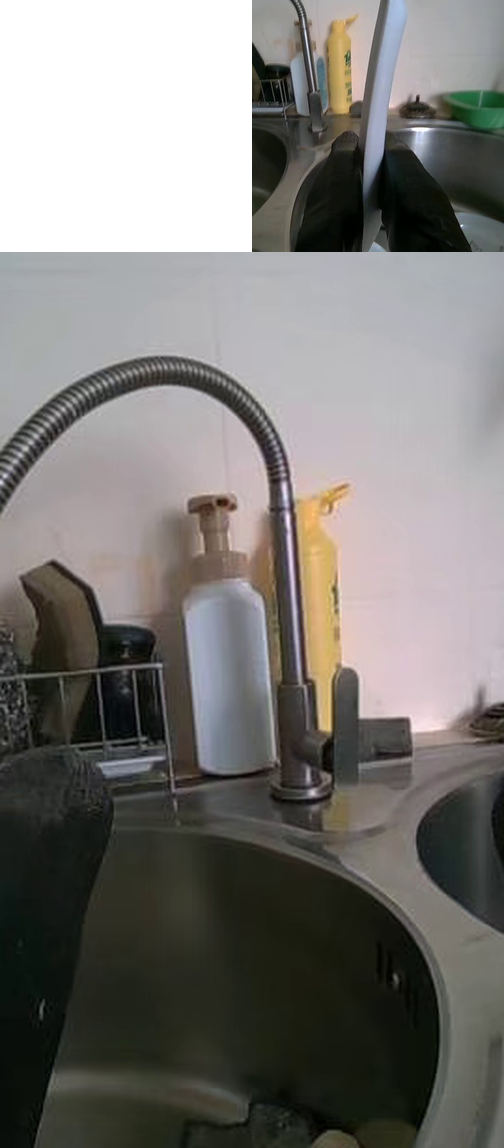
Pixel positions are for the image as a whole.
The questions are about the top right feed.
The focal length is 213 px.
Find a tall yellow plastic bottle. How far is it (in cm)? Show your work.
Position in the image: (339, 66)
Opposite edges: (336, 113), (342, 19)
Apparent size = sqrt((342 - 336)^2 + (113 - 19)^2) = 94 px
Physical size: about 18.9 cm
Distance = focal length * physical size / apparent size = 213 * 18.9 / 94 = 42.8 cm
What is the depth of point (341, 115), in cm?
46.6
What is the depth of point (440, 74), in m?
0.449
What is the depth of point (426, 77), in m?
0.454
